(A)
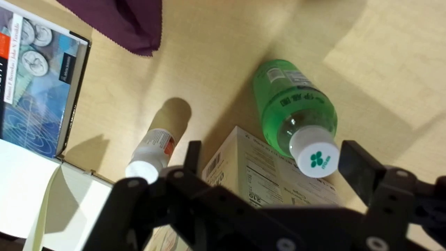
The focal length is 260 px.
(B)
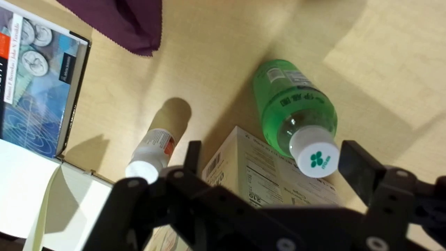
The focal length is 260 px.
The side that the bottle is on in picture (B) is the right.
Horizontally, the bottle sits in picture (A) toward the right.
